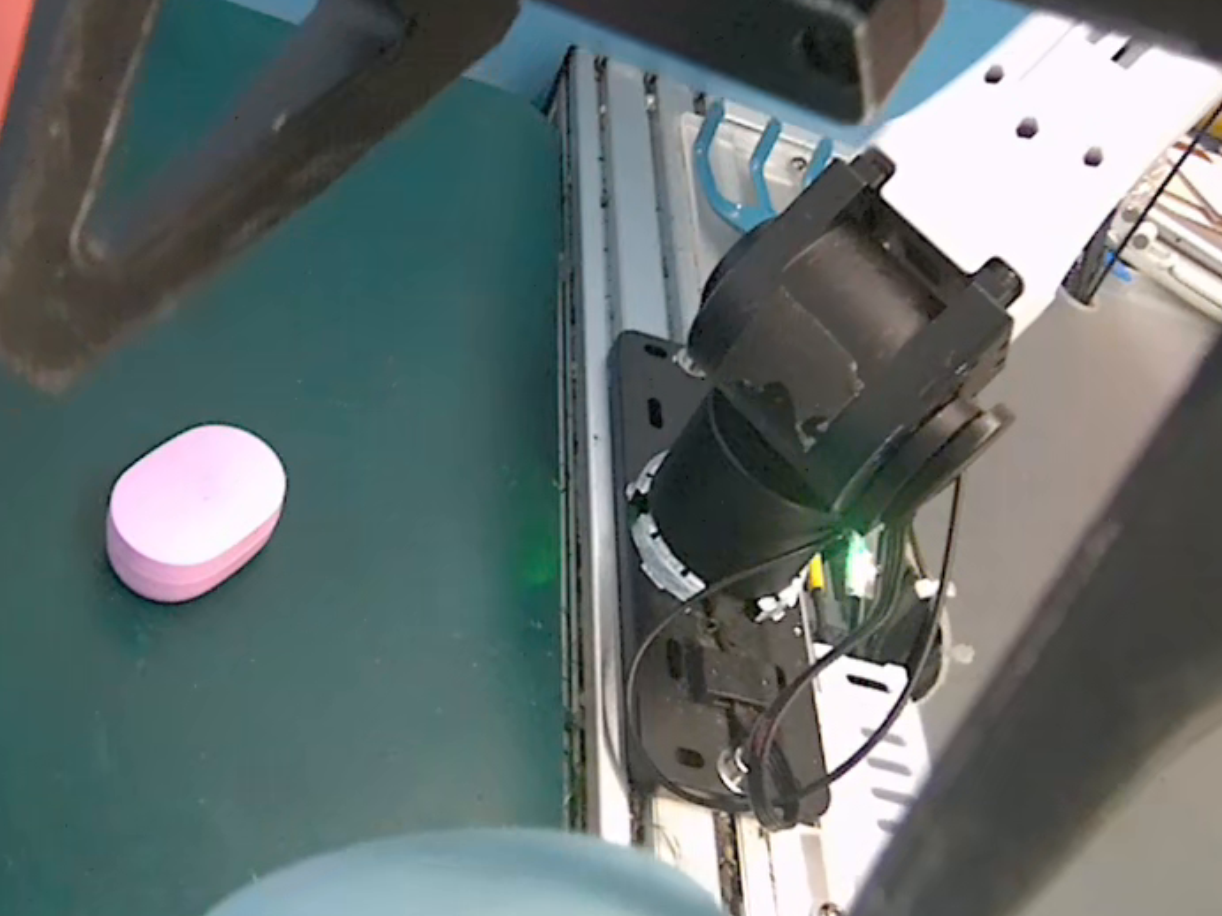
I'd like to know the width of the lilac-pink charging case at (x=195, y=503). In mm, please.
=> 58
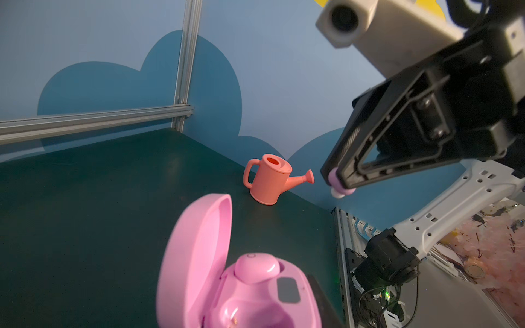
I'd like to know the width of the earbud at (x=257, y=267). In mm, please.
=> 13
